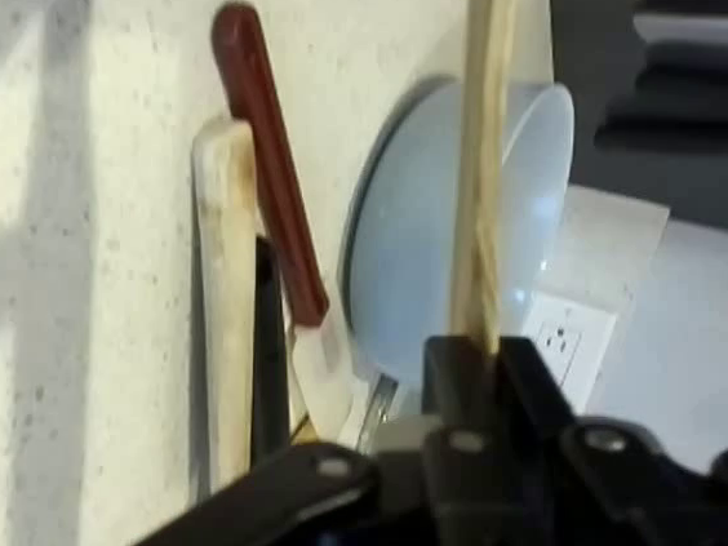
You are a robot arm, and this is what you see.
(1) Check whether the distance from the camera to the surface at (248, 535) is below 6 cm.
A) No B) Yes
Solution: A
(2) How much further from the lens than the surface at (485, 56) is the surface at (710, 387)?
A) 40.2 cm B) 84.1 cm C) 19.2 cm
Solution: B
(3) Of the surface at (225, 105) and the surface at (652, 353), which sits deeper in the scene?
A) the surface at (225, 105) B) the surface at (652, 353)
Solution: B
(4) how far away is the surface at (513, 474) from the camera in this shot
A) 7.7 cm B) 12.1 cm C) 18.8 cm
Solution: B
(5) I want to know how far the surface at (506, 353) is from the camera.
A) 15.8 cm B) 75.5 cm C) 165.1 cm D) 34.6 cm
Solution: A
